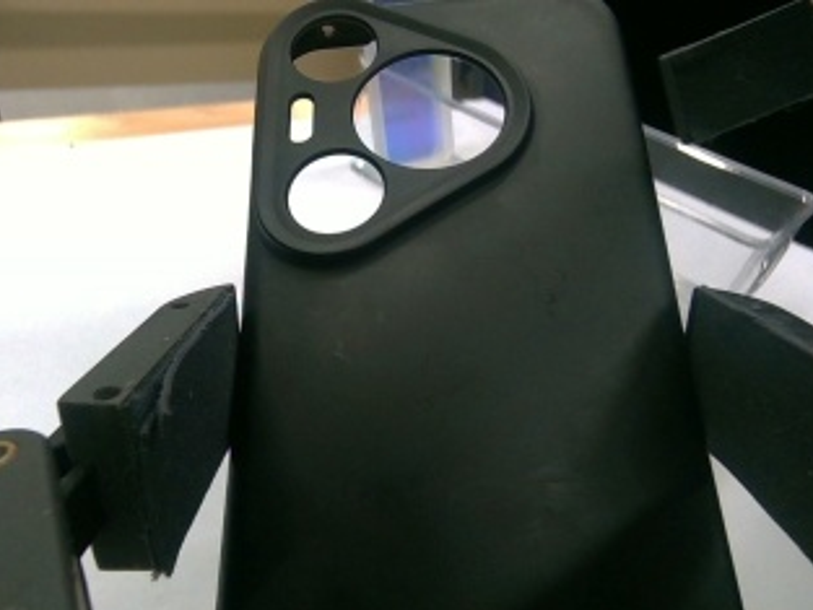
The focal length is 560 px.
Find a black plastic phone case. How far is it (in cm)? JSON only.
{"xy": [474, 478], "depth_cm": 7.9}
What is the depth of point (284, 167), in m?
0.095
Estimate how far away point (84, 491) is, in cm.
6.1
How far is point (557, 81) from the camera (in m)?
0.104
